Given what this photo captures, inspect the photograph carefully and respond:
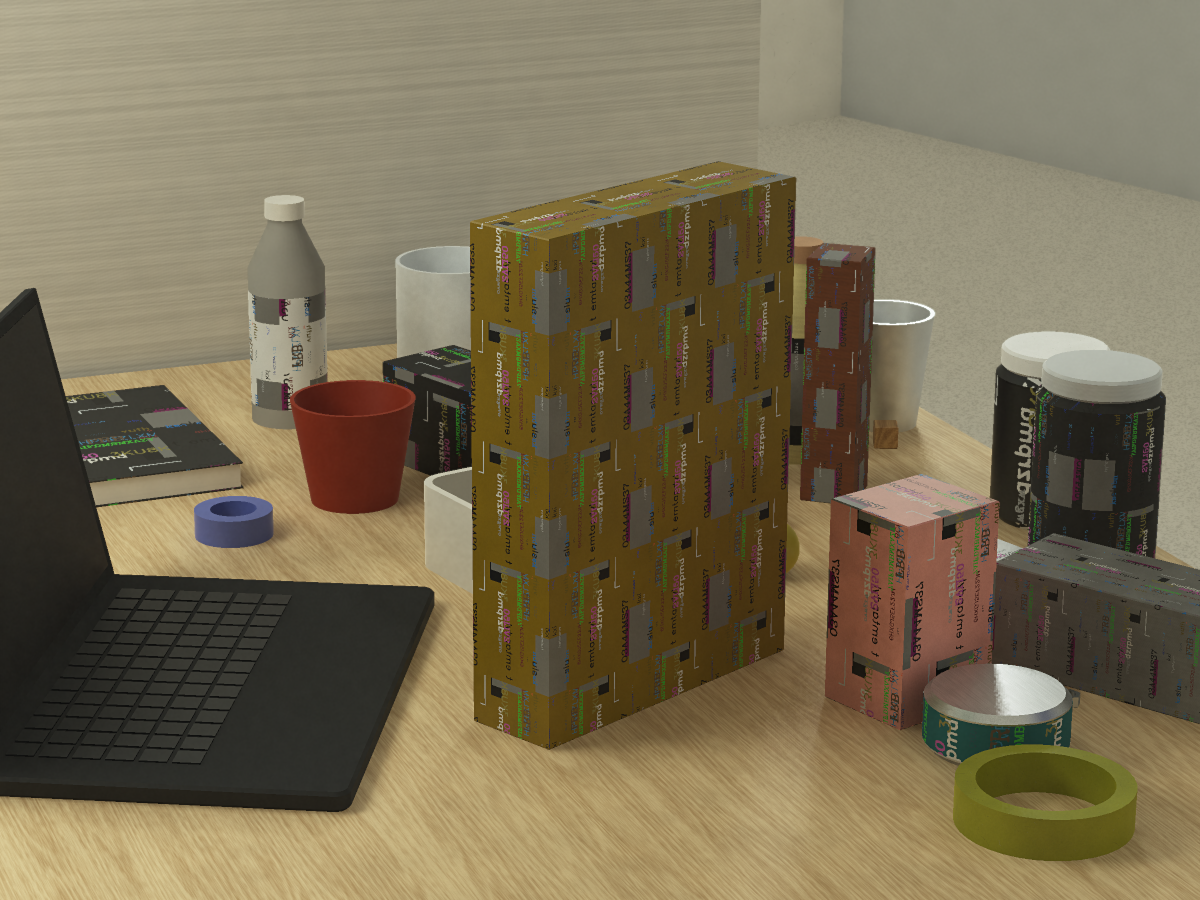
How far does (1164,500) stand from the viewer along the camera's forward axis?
4187mm

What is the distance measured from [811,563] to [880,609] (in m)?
0.275

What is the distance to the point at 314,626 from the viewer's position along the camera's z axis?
1874 millimetres

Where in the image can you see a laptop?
(169, 645)

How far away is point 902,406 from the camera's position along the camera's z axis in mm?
2287

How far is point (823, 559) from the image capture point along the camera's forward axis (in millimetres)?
2029

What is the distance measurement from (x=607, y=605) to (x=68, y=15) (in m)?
0.854

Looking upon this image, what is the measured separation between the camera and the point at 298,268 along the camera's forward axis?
88.99 inches

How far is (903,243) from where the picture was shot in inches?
218.84

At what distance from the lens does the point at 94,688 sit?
1775mm

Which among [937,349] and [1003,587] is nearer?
[1003,587]

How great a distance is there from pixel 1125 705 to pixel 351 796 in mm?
474

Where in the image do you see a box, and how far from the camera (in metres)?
[907, 593], 1.729 metres

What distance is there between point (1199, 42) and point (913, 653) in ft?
14.037

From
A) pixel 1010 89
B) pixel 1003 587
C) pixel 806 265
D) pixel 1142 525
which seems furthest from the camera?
pixel 1010 89

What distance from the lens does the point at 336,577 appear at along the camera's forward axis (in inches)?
78.38

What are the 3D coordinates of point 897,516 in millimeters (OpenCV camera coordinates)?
(172, 38, 1733)

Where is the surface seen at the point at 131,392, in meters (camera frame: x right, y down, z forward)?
(-0.361, -0.044, 2.316)

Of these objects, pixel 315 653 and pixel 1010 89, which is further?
pixel 1010 89
